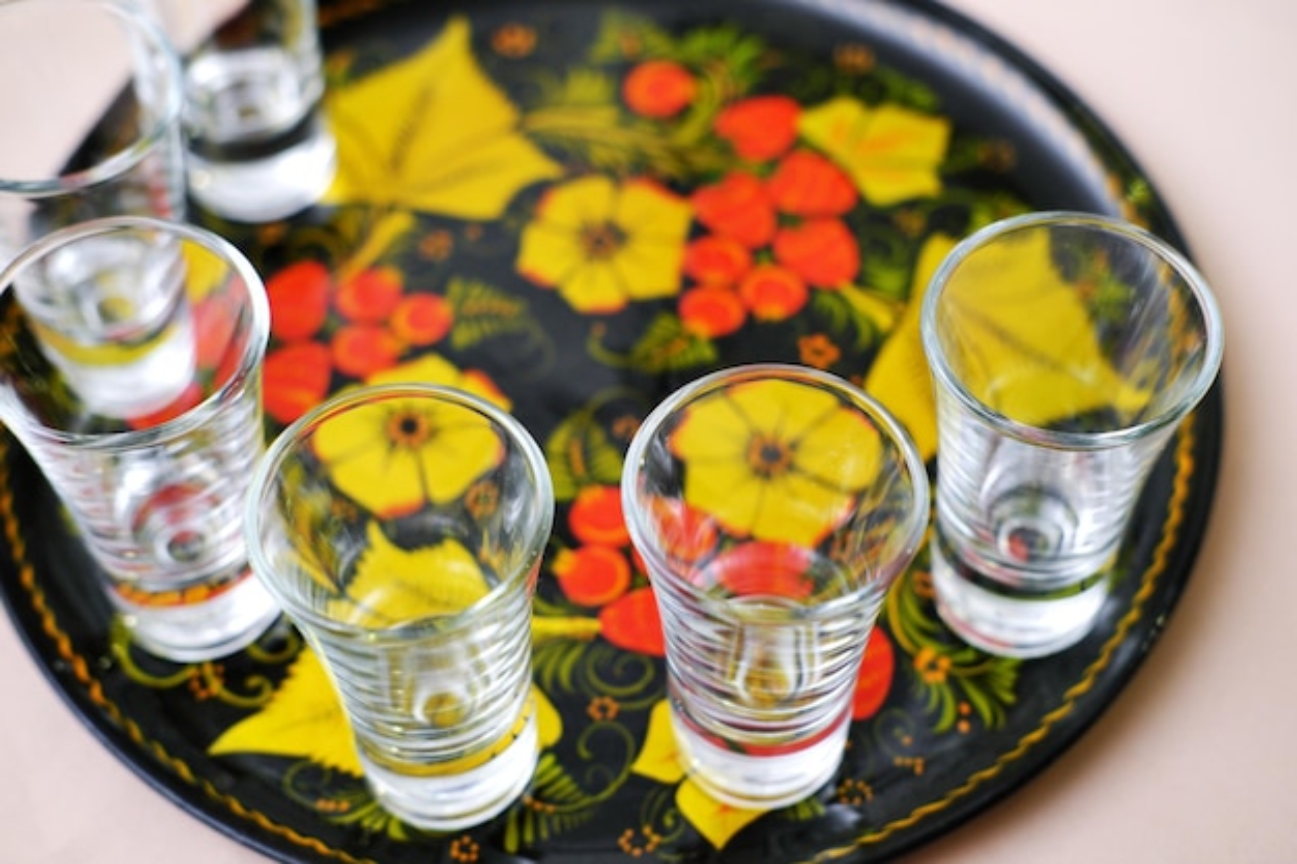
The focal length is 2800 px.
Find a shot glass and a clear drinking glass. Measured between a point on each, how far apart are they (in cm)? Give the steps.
Shot glass: pixel (415, 587), depth: about 45.0 cm
Clear drinking glass: pixel (771, 564), depth: about 45.3 cm
Difference across the image: about 5.7 cm
Depth difference = 45.3 - 45.0 = 0.3 cm
Total distance = sqrt(difference across the image^2 + depth difference^2) = sqrt(5.7^2 + 0.3^2) = 5.7 cm
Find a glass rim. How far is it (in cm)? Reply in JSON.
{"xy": [384, 394], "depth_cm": 43.6}
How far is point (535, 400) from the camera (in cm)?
48.4
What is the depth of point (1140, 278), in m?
0.460
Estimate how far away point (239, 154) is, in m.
0.514
